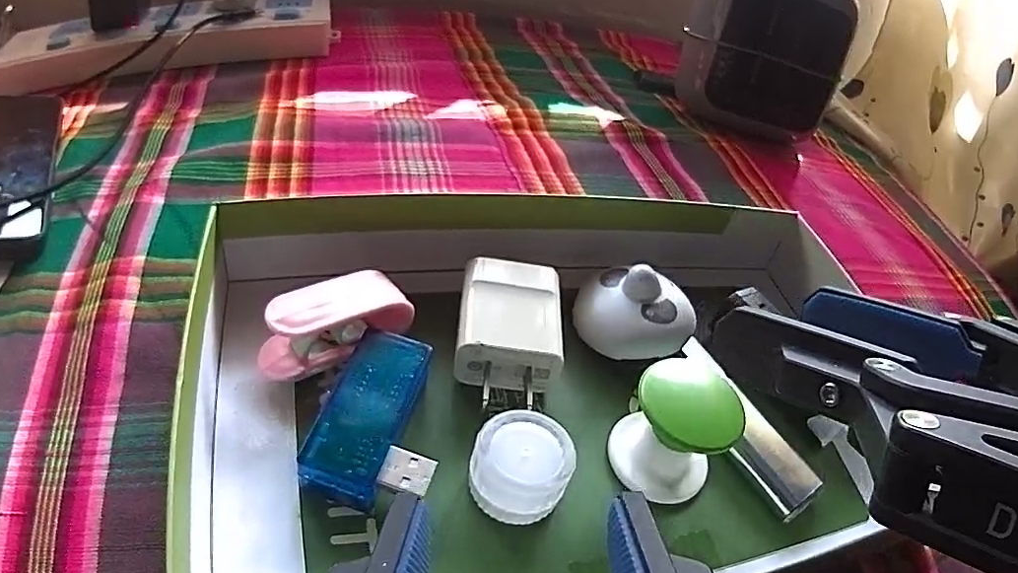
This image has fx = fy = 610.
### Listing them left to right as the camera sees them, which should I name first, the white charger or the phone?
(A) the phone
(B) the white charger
(A)

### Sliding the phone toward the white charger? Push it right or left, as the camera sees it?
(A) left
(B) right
(B)

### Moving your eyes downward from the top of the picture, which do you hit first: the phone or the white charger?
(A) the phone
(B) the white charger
(A)

